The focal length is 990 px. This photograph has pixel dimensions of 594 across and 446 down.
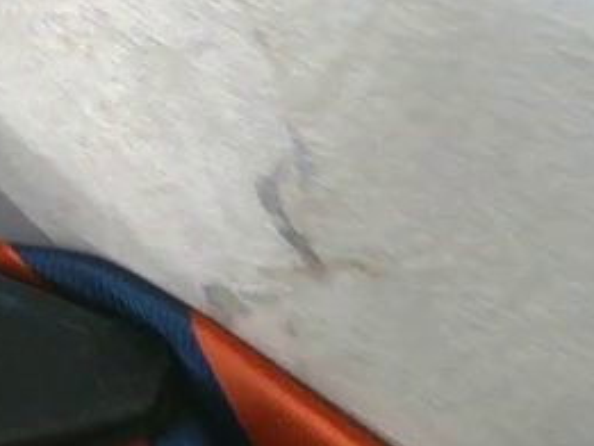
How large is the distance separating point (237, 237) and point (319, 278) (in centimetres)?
1.2

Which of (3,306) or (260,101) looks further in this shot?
(3,306)

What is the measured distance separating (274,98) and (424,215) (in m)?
0.02

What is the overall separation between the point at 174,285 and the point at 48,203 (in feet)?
0.08

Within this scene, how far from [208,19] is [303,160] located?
1.7 centimetres

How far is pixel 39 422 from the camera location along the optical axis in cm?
11.6

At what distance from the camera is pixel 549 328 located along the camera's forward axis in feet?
0.30

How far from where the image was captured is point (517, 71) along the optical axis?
0.269ft

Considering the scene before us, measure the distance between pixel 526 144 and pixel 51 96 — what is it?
0.213 feet

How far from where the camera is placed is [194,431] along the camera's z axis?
130 mm

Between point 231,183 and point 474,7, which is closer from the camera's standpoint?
point 474,7

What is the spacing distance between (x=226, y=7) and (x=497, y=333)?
0.133 ft

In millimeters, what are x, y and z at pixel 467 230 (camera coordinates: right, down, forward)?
(15, 1, 92)

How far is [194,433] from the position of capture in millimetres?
130

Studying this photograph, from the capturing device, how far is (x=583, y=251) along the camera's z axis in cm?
8.6

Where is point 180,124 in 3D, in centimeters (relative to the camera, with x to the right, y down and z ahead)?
(-1.3, -1.1, 11.1)

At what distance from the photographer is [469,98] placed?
86mm

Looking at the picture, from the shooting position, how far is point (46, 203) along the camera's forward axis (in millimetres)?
138

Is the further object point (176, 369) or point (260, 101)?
point (176, 369)

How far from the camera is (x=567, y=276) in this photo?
8.8cm

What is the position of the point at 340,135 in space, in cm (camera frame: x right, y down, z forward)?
(0.4, -0.8, 9.7)
